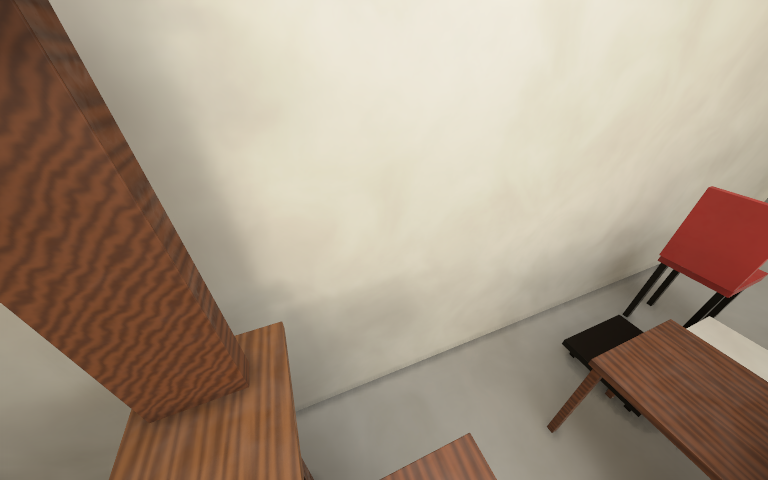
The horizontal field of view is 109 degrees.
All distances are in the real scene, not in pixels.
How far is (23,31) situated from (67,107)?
5.7 centimetres

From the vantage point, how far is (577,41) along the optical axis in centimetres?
82.4

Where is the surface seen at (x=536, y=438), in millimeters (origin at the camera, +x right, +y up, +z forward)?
(689, -897, 1240)

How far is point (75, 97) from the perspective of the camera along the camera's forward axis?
0.262 metres

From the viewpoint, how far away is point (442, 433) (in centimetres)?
126.2

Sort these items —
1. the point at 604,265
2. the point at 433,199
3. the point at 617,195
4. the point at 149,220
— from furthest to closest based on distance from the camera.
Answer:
the point at 604,265 → the point at 617,195 → the point at 433,199 → the point at 149,220

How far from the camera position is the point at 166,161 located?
1.975 ft

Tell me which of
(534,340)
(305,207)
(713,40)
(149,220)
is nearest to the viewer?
(149,220)

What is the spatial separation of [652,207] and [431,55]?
5.676 feet

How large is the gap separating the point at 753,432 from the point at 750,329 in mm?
1498

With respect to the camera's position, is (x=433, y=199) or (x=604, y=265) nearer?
(x=433, y=199)

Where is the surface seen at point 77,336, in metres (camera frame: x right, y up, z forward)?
(-0.427, -0.134, 0.382)

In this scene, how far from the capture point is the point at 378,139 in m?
0.756

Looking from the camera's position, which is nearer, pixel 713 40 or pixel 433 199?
pixel 433 199

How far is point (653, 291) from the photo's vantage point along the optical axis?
194.2 cm

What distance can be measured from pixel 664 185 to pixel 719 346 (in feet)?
2.714

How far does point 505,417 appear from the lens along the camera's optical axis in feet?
4.300

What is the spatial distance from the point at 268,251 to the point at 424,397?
1102mm

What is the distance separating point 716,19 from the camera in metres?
0.987

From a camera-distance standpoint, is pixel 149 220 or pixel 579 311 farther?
pixel 579 311

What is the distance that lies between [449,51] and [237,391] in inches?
36.81

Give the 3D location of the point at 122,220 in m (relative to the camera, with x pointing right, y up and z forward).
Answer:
(-0.312, 0.023, 0.327)

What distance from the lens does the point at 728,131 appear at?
145.4 centimetres
